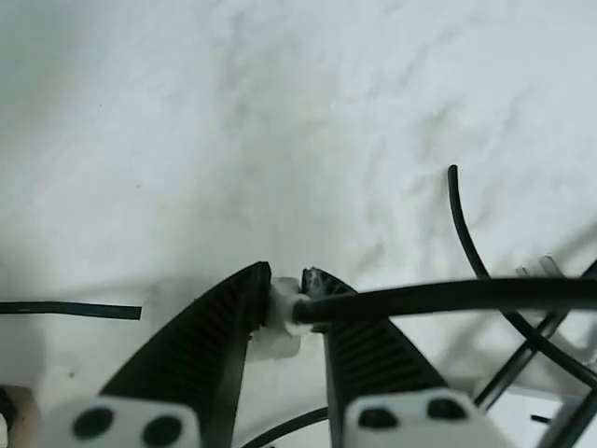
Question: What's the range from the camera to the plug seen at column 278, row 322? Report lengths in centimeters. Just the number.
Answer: 12.2

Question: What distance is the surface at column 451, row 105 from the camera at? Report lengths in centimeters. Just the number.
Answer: 18.9

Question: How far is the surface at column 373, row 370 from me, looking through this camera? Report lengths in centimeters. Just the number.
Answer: 9.0

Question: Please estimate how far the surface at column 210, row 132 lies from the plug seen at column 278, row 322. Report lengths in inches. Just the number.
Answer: 4.4

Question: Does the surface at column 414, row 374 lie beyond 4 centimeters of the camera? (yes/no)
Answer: yes

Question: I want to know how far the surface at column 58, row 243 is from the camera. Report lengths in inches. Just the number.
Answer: 7.5

